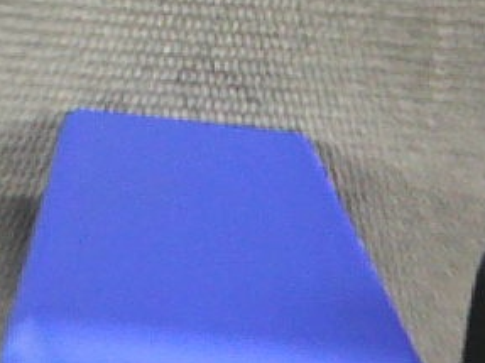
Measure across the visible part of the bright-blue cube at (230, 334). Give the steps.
True size ≈ 4.4 cm
Endpoints: (11, 320), (410, 346)
Apparent size = sqrt((410 - 11)^2 + (346 - 320)^2) = 400 px
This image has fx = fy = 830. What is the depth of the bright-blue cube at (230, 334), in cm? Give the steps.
Distance from the camera = focal length * true size / apparent size = 830 * 4.4 / 400 = 9.1 cm
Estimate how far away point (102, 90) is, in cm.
15.1
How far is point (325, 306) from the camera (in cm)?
9.8
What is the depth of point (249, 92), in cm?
15.1
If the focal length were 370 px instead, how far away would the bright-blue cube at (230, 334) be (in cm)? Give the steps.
Distance from the camera = focal length * true size / apparent size = 370 * 4.4 / 400 = 4.1 cm
